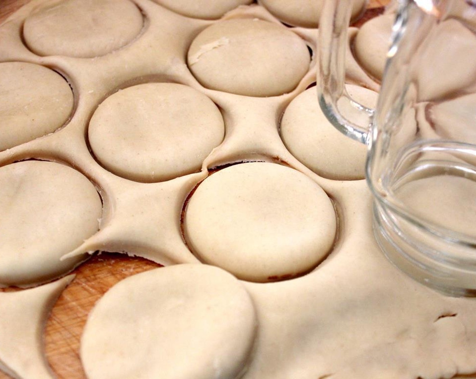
Which has the lower depth value, the spot at (102, 87) or the cut dough round at (261, 222)? Format: JSON
Answer:
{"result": "cut dough round at (261, 222)"}
So how far away from us is the spot at (49, 282) in this picture, in centimeters? Format: JSON
Answer:
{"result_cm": 40.5}
Camera-to-spot at (43, 169) range, in centimeters? Format: JSON
Answer:
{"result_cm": 43.1}
